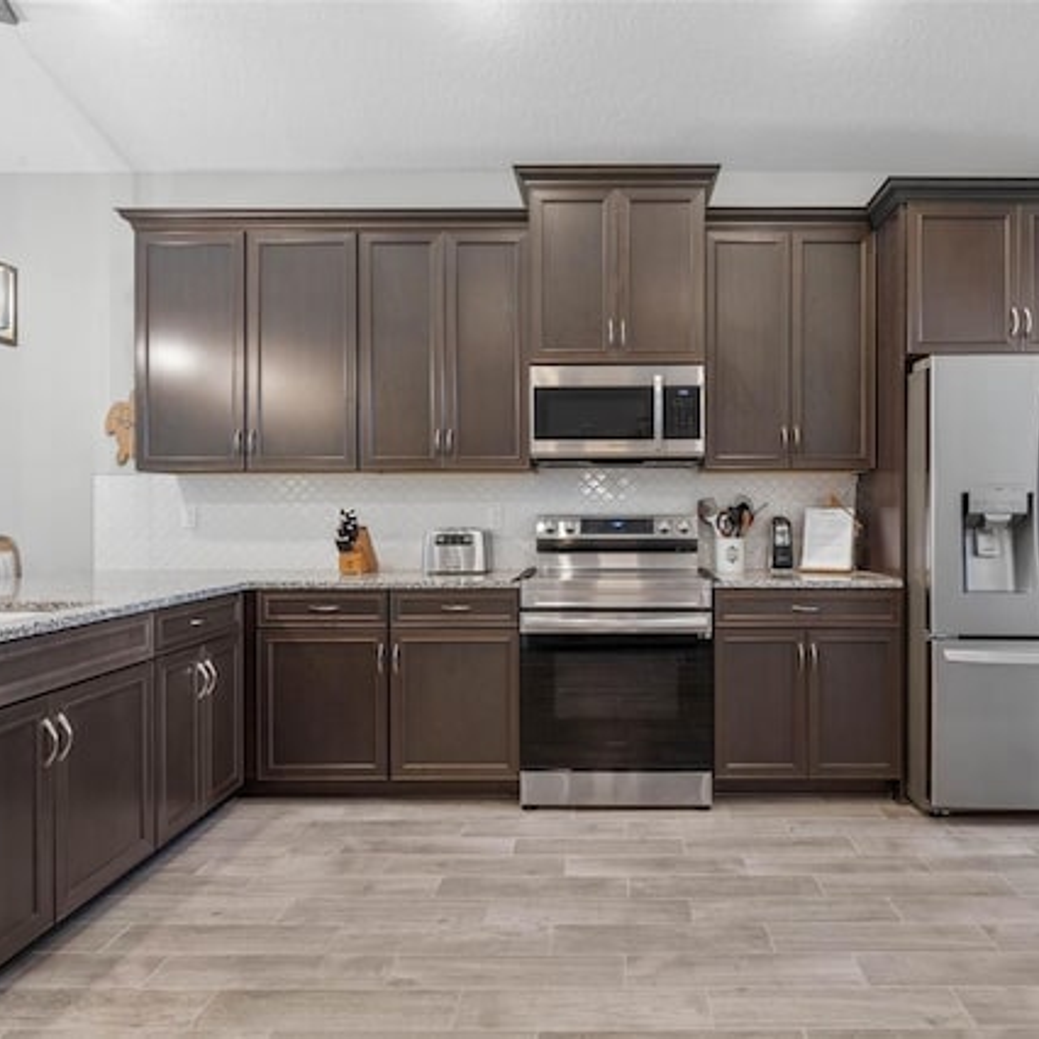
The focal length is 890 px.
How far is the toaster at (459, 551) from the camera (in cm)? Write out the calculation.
Edge pixels: (425, 553), (492, 553)
Physical size ≈ 31.6 cm
Apparent size = 492 - 425 = 67 px
Distance from the camera = focal length · physical size / apparent size = 890 · 31.6 / 67 = 419.8 cm
